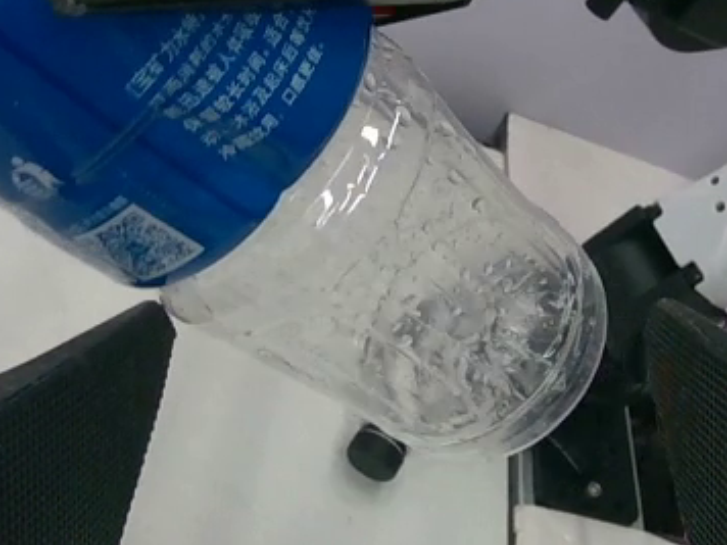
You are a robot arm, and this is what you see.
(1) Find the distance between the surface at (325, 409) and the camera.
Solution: 49.5 cm
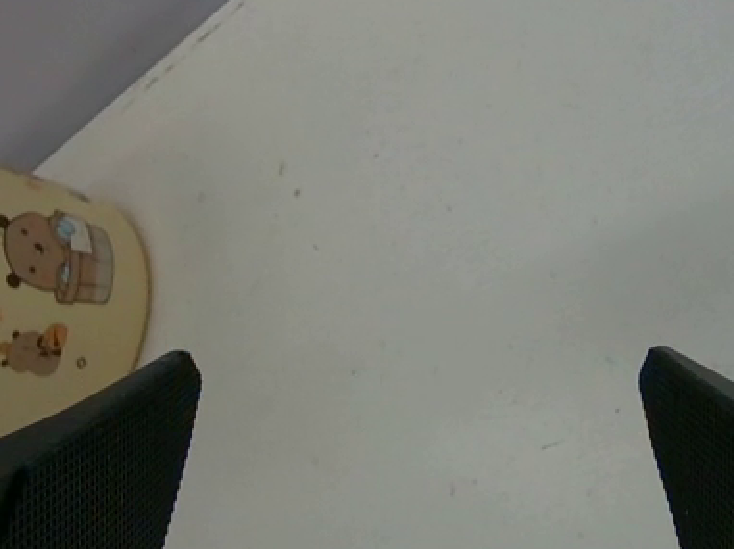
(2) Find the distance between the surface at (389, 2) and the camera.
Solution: 50.8 cm
